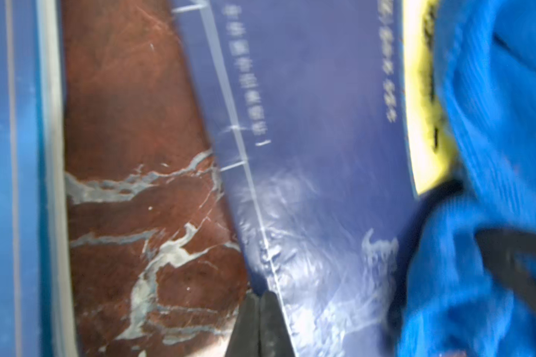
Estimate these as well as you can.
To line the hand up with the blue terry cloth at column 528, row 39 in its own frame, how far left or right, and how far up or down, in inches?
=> 4.1 in right; 3.3 in up
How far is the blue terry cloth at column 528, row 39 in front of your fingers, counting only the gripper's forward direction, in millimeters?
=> around 46 mm
